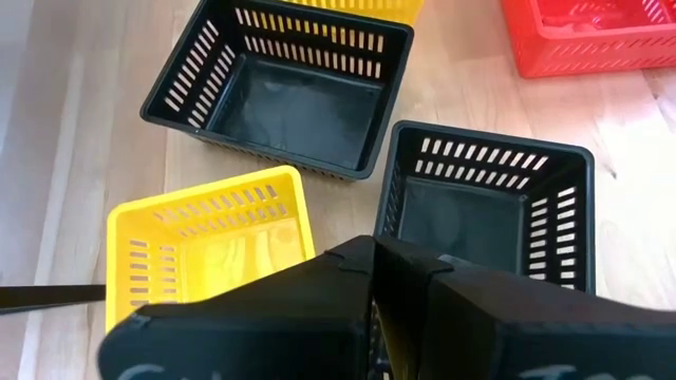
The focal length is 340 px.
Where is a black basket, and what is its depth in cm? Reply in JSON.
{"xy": [487, 206], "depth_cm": 23.5}
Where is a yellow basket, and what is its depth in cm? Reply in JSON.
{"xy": [206, 248], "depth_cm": 24.1}
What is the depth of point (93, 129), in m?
0.279
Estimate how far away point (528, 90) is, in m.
0.262
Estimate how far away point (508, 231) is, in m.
0.229
